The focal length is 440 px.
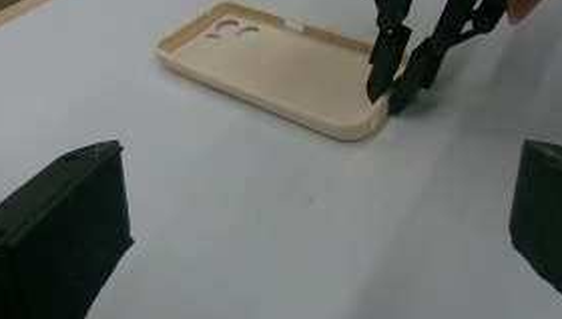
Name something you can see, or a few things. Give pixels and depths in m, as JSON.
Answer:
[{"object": "case", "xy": [282, 69], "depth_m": 0.287}]

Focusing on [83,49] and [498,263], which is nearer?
[498,263]

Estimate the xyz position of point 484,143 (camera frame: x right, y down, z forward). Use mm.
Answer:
(103, -8, 219)

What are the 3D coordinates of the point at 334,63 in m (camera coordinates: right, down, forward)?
(0.035, -0.064, 0.285)

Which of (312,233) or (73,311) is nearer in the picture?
(73,311)

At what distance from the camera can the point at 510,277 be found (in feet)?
0.556

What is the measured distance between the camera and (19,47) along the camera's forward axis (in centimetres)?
36.1

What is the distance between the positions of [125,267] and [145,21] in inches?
9.54

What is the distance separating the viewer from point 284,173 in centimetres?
22.3

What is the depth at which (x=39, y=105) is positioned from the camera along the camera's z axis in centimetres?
29.4

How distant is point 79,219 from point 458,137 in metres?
0.197

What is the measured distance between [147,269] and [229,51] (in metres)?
0.175

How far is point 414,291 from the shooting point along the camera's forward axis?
171 mm

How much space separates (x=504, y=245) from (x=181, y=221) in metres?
0.142

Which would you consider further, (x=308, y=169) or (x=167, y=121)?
(x=167, y=121)

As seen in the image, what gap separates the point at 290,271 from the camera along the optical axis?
183mm

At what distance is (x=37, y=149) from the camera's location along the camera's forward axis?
0.854 ft

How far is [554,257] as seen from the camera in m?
0.081
